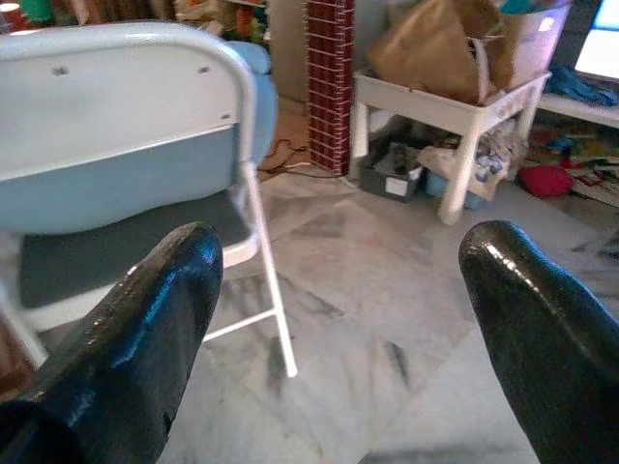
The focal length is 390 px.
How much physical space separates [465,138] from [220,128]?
0.83m

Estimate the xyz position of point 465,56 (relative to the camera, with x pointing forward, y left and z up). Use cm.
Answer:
(101.9, -41.0, 45.3)

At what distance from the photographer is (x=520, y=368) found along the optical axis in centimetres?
7.6

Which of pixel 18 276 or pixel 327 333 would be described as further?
pixel 327 333

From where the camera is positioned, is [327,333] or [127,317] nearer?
[127,317]

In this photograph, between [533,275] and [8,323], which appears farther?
[8,323]

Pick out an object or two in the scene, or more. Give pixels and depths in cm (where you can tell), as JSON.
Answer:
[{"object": "low white desk", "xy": [445, 107]}, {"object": "brown paper bag", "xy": [430, 47], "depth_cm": 107.4}, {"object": "grey marble floor", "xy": [387, 290], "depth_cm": 109.7}]

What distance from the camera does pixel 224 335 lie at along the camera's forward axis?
99.8 centimetres

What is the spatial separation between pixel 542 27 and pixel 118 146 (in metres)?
1.18

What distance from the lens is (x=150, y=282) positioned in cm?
7.0

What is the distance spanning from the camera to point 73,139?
18.62 inches

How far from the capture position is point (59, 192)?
547mm

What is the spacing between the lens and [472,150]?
115.9cm

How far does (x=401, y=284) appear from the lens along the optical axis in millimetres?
1112

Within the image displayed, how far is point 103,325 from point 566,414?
0.08 meters

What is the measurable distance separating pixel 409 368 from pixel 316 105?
3.267 feet

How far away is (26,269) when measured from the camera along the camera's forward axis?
24.42 inches

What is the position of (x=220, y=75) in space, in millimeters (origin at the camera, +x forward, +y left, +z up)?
(486, 112, 192)
